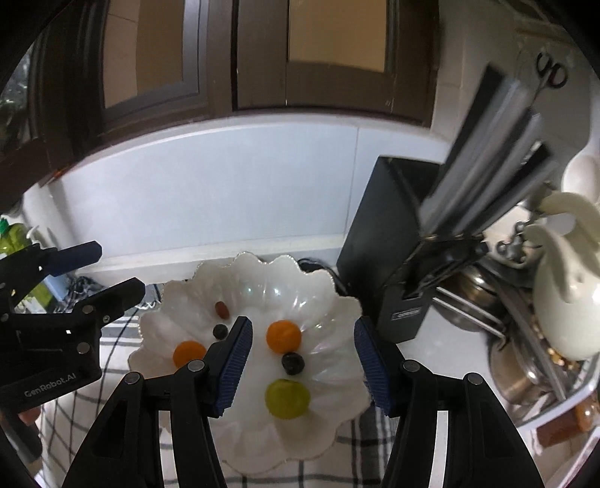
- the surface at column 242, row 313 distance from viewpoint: 0.322 m.
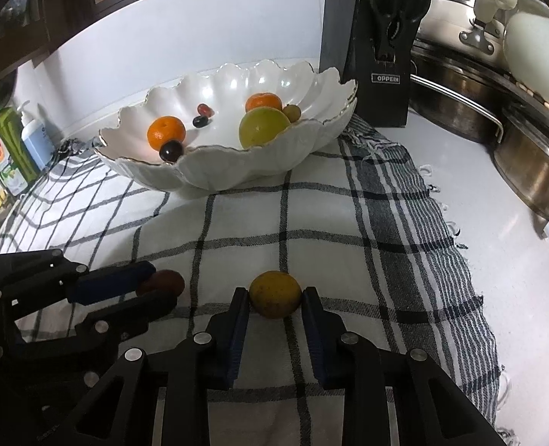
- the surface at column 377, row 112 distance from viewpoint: 0.252 m.
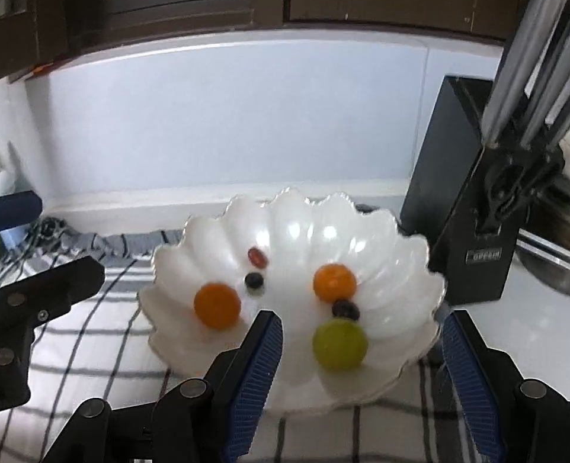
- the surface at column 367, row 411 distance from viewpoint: 0.277 m.
